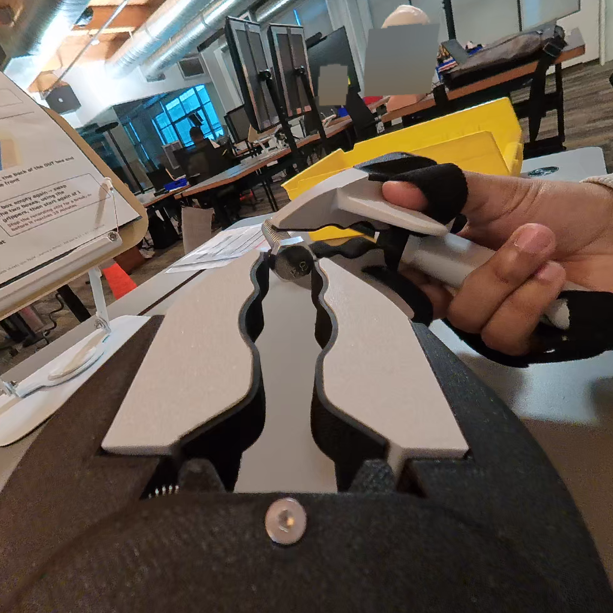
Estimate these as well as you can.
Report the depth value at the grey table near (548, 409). 19.9 cm
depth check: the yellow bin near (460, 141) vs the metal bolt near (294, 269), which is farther the yellow bin
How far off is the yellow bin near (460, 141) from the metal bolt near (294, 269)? 32.6 cm
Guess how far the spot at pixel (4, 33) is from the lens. 347.7 cm
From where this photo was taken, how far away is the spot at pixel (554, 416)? 19.4 cm
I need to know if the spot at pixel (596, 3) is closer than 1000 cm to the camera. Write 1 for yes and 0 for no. 1
